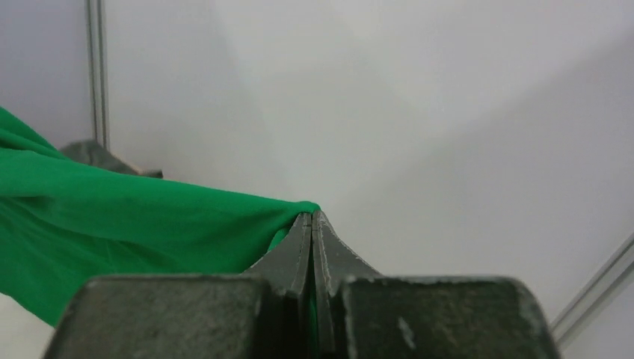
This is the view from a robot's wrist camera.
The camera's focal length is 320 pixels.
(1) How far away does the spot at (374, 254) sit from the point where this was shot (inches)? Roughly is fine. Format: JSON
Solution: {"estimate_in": 28}
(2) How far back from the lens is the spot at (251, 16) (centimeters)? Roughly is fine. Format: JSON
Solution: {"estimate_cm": 66}
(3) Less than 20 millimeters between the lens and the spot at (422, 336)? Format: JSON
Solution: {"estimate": false}
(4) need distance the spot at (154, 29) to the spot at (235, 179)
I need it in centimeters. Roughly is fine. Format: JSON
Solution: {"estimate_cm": 40}
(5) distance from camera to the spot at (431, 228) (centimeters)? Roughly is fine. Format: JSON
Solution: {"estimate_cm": 66}
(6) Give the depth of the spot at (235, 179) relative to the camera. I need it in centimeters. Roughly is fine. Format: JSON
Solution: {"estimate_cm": 80}
